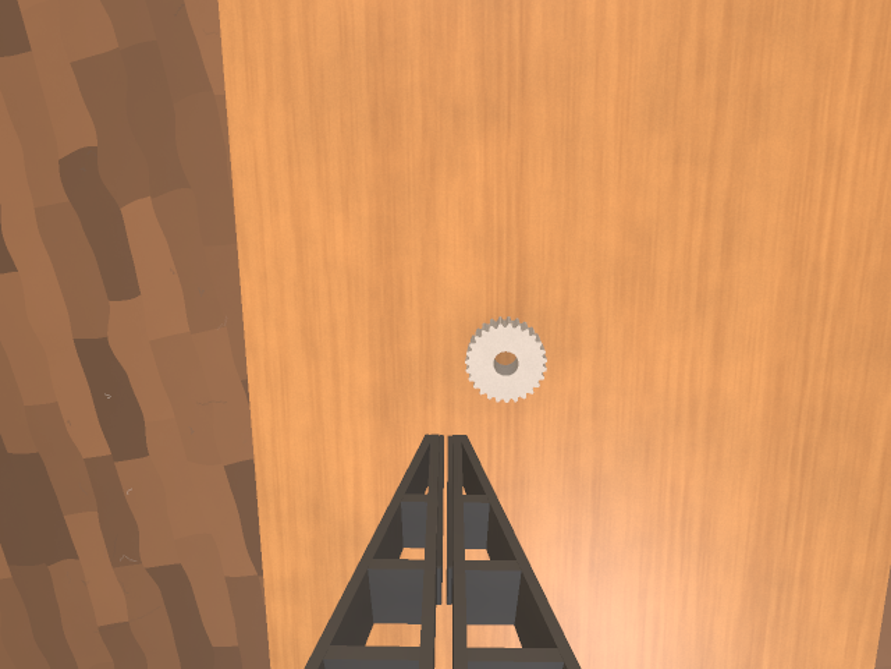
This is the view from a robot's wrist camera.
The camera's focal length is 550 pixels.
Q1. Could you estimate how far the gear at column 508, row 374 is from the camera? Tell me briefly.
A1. Looks like 215 millimeters.

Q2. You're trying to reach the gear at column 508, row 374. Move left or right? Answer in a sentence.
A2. Pretty sure it's right.

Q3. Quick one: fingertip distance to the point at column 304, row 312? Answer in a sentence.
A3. The fingertips are 114 millimeters from the point at column 304, row 312.

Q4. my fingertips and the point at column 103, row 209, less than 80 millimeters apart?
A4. nope

